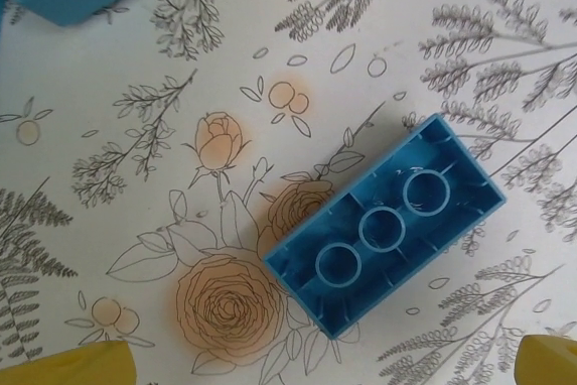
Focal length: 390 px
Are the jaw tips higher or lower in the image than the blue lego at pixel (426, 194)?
lower
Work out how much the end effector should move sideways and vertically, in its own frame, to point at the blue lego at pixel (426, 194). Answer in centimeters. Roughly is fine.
right: 3, then up: 3
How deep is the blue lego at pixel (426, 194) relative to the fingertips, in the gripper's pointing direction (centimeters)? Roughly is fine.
4
